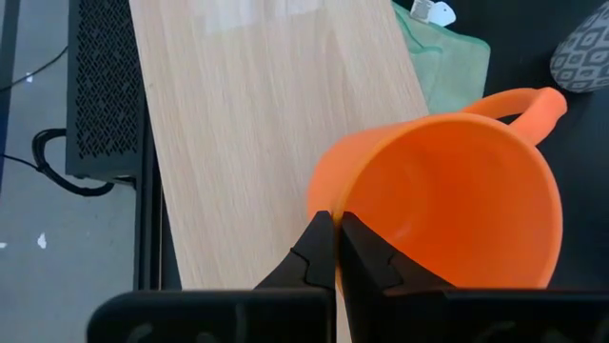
Q: Find out if pixel 450,193 is farther than 0.1 m from the camera
A: yes
Q: what depth is pixel 484,256 at
(Unit: m) No need to be exact.
A: 0.13 m
Q: Am I right that pixel 452,44 is closer to the camera than pixel 245,191, or not?
A: no
Q: If I'm looking through this camera, how far away is pixel 123,230 (m)? No need to be exact.
A: 1.09 m
Q: Guess how far pixel 431,191 is from the lens. (Unit: m) No need to be exact.
A: 0.15 m
Q: quick q: pixel 147,61 under 0.15 m from the cam?
A: no
Q: Give me the direct distance from pixel 452,44 to pixel 484,256. (Unit: m) No need to be exact.
A: 0.31 m
